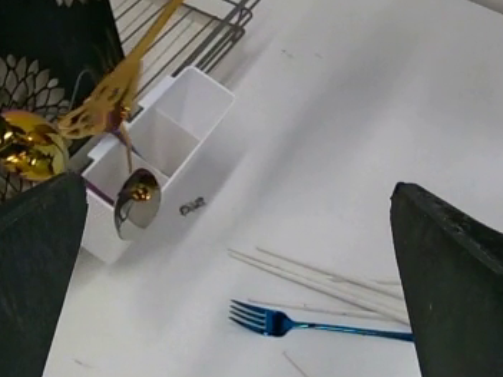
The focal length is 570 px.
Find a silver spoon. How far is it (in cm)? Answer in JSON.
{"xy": [138, 201], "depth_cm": 33.5}
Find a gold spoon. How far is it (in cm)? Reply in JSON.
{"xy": [22, 155], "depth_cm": 32.0}
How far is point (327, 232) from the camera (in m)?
0.562
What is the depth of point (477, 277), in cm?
9.1
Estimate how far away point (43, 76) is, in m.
0.478
